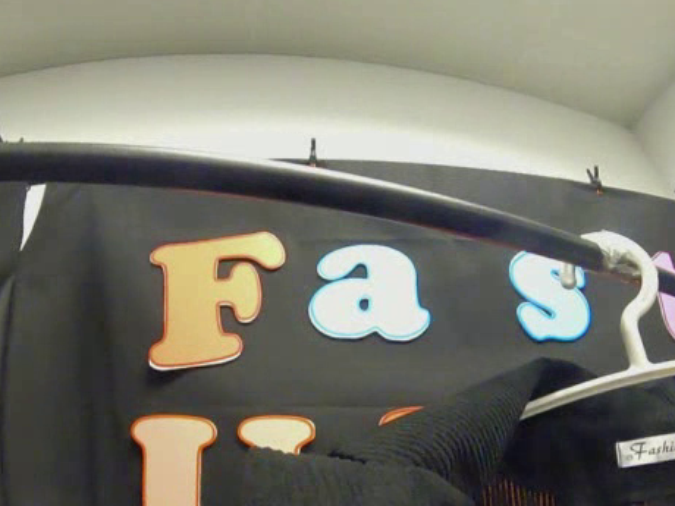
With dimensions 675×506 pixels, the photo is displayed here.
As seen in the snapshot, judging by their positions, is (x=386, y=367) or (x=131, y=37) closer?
(x=386, y=367)

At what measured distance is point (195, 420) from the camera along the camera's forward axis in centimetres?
74.9

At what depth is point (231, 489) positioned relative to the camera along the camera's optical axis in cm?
67.4

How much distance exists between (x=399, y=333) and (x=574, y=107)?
2.093 metres

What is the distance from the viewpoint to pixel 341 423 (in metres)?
0.751

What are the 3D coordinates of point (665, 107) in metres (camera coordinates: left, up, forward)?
(-1.658, 0.992, 1.891)

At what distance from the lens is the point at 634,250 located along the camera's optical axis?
0.814 feet

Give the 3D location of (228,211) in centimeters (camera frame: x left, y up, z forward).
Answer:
(25.0, 11.6, 107.5)

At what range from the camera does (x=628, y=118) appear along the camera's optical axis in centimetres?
221.6

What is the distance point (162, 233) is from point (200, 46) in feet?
5.017

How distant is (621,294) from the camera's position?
36.89 inches

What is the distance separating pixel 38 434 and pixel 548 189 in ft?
4.425

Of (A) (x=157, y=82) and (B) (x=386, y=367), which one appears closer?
(B) (x=386, y=367)

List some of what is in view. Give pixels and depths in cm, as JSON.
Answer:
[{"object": "black rail", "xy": [198, 173], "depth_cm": 17.8}]

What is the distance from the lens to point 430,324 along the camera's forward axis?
35.05 inches

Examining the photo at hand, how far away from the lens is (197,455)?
0.709 metres

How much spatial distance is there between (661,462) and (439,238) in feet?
2.882

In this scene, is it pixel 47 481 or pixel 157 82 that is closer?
pixel 47 481
